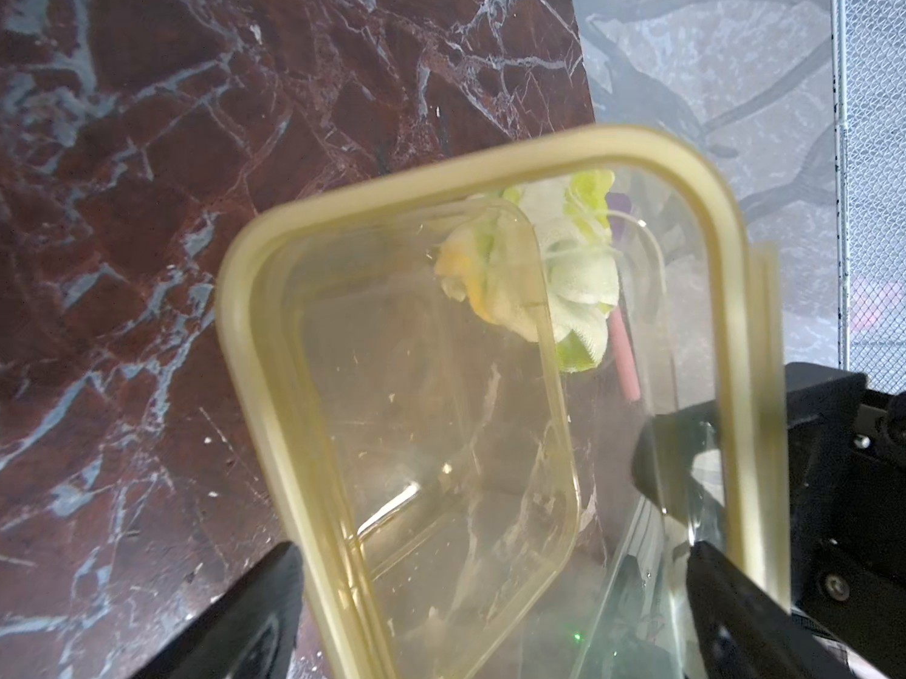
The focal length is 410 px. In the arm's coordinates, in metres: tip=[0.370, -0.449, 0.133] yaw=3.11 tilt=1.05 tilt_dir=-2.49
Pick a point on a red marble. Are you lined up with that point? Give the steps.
Red marble: pixel (137, 104)
Going straight down, the gripper lands at: (265, 486)
Offset right in the picture ~ -0.050 m
Offset up in the picture ~ 0.124 m
Picture right, in the arm's axes = (cos(yaw), sin(yaw)) = (cos(3.11), sin(3.11)) = (-1.000, 0.032)
Picture up, in the arm's axes = (-sin(yaw), cos(yaw)) = (-0.032, -1.000)
Move = offset right * picture right + offset up * picture up = -0.050 * (-1.000, 0.032) + 0.124 * (-0.032, -1.000) = (0.046, -0.126) m
New position = tip + move = (0.370, -0.449) + (0.046, -0.126) = (0.416, -0.575) m
Distance to move = sqrt(0.046**2 + (-0.126)**2) = 0.134 m
Lined up (within 0.02 m)? 0.134 >= 0.02, so no
